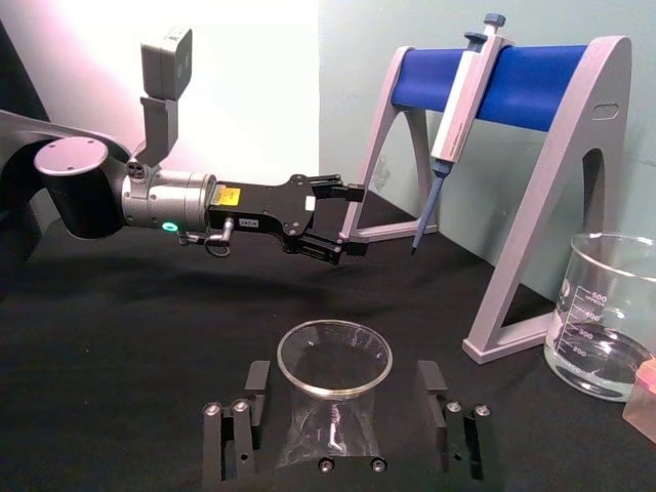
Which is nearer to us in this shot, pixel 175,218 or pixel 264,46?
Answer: pixel 175,218
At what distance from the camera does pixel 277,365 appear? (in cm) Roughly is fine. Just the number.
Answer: 36
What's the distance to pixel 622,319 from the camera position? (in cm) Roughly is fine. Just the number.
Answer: 30
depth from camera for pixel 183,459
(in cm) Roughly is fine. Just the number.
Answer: 27
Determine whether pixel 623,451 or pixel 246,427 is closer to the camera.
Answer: pixel 246,427
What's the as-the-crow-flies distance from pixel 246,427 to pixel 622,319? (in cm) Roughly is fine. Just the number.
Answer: 30
